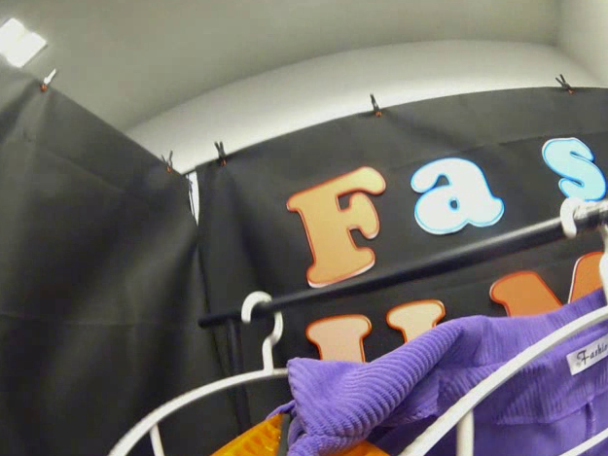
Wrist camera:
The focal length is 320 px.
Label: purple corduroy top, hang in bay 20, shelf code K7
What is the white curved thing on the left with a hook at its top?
A clothes hanger
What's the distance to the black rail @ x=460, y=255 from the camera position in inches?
8.8 in
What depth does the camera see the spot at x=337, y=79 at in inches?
74.7 in
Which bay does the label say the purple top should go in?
Bay 20
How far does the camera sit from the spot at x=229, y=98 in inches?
85.8 in
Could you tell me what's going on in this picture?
A purple ribbed garment and white hangers are seen from below near a black rail, with colourful cut-out letters on a black backdrop behind them.
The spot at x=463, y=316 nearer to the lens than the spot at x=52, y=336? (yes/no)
no
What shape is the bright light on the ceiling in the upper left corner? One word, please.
Rectangular
